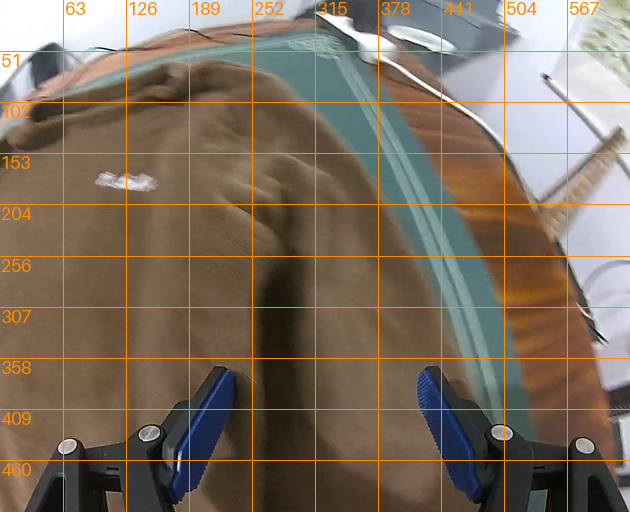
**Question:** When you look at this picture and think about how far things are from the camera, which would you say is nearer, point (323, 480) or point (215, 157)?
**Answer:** point (323, 480)

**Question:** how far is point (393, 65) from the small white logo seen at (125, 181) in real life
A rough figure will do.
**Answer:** 0.37 m

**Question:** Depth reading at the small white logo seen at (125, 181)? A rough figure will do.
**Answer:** 0.21 m

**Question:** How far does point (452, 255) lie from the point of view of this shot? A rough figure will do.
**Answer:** 0.20 m

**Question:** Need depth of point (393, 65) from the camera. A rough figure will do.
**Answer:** 0.37 m

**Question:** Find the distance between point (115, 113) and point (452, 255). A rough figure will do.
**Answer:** 0.36 m

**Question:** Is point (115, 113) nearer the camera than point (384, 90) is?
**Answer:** yes

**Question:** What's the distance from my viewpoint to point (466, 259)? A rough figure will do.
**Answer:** 0.20 m

